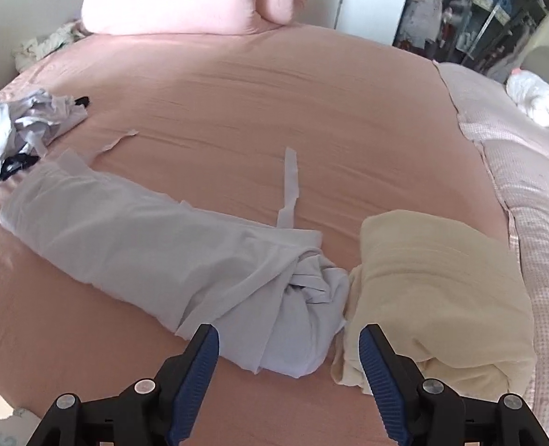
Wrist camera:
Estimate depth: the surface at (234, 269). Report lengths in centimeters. 19.1 centimeters
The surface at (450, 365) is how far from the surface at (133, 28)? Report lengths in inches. 46.9 inches
